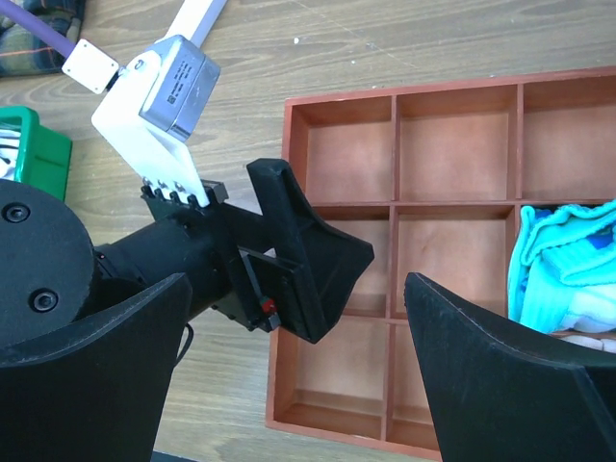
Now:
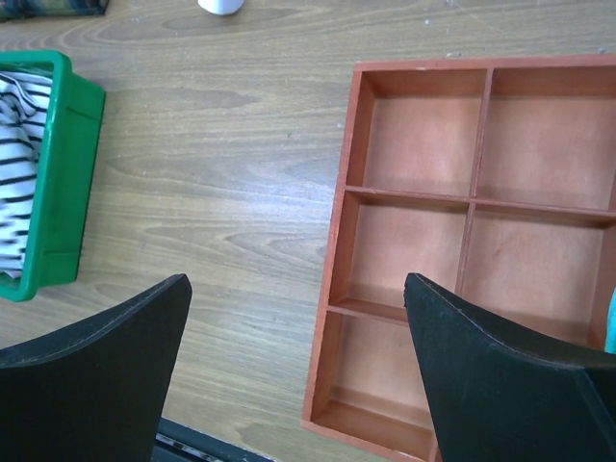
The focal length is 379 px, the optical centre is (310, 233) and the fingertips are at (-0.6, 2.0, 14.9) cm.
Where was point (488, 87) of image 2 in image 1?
[394, 110]
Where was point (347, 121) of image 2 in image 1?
[283, 148]
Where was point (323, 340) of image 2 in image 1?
[279, 342]
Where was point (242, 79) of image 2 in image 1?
[198, 120]
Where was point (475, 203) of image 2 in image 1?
[394, 205]
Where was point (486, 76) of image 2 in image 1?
[391, 102]
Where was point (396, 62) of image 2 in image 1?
[320, 95]
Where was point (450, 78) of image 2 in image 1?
[366, 106]
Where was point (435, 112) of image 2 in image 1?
[360, 135]
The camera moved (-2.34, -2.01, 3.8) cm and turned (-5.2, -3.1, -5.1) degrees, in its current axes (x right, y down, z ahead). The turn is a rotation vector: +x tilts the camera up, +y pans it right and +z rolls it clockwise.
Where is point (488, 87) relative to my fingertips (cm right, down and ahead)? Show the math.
Match in image 1: (394, 110)
Lens distortion: small
With the camera's turn undone = (394, 110) rotated by (5.2, 3.1, 5.1) degrees = (432, 78)
Disparity in x = 432 - 488 = -56 px
Pixels from centre = 432 - 310 = 122 px
Depth = (focal length * move right - pixels from centre * move ahead) / disparity = (379 * (-2.34) - 122 * 3.8) / (-56) = (-886.86 - 463.6) / (-56) = -1350.46 / (-56) = 24.1 cm
Right of the camera = (x - centre x) * depth / focal length = (488 - 310) * 24.1 / 379 = 11.3 cm
Down from the camera = (y - centre y) * depth / focal length = (87 - 233) * 24.1 / 379 = -9.3 cm
Offset = (right, down, depth) - fingertips = (11.3, -9.3, 24.1) - (-0.6, 2.0, 14.9) = (11.9, -11.3, 9.2) cm
Between the fingers? no
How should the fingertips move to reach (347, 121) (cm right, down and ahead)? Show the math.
Match in image 1: (283, 148)
Lens distortion: small
With the camera's turn undone = (283, 148) rotated by (5.2, 3.1, 5.1) degrees = (313, 110)
Disparity in x = 313 - 347 = -34 px
Pixels from centre = 313 - 310 = 3 px
Depth = (focal length * move right - pixels from centre * move ahead) / disparity = (379 * (-2.34) - 3 * 3.8) / (-34) = (-886.86 - 11.4) / (-34) = -898.26 / (-34) = 26.4 cm
Right of the camera = (x - centre x) * depth / focal length = (347 - 310) * 26.4 / 379 = 2.6 cm
Down from the camera = (y - centre y) * depth / focal length = (121 - 233) * 26.4 / 379 = -7.8 cm
Offset = (right, down, depth) - fingertips = (2.6, -7.8, 26.4) - (-0.6, 2.0, 14.9) = (3.2, -9.8, 11.5) cm
Between the fingers? no
